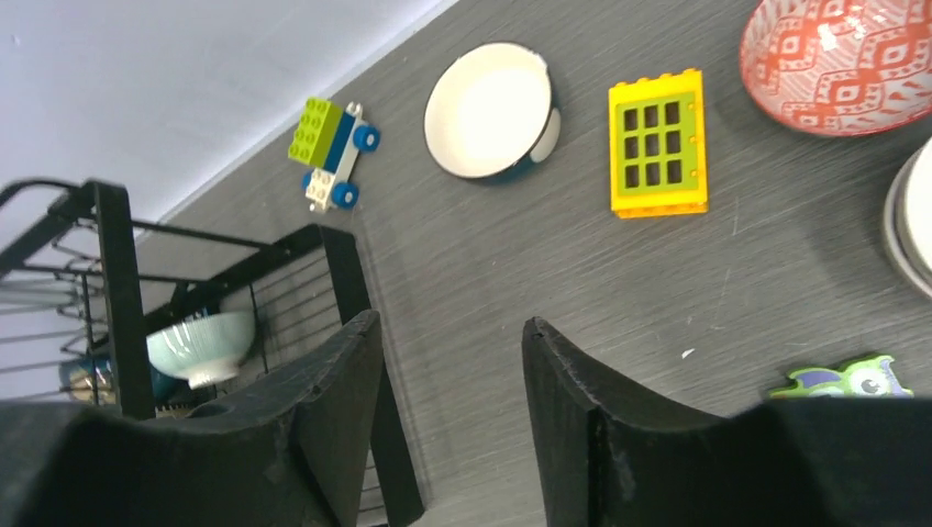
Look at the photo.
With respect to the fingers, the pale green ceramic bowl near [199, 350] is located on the left.
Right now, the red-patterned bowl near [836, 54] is 345 mm from the gripper tips.
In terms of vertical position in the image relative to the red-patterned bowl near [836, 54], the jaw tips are further down.
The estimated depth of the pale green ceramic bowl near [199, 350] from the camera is 461 mm.
